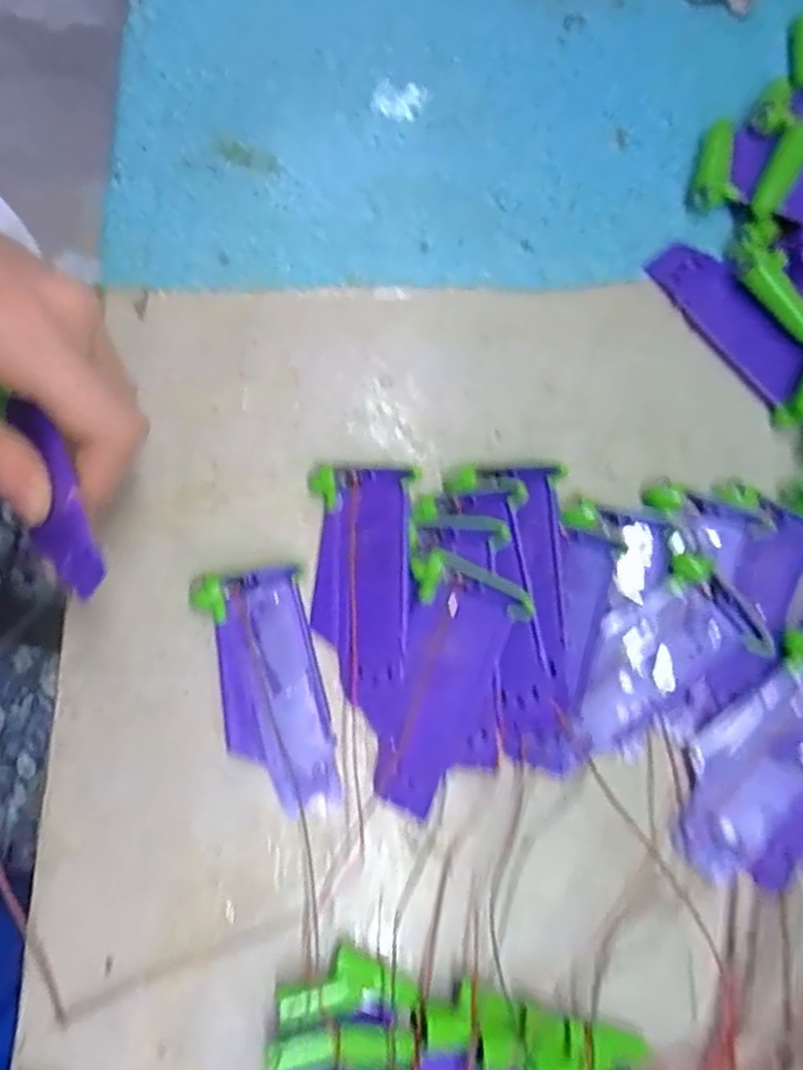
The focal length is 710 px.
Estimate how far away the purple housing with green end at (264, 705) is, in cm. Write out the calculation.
Edge pixels: (242, 572), (294, 815)
Real size ≈ 9.1 cm
Apparent size = sqrt((294 - 242)^2 + (815 - 572)^2) = 249 px
Depth = focal length * real size / apparent size = 710 * 9.1 / 249 = 25.9 cm
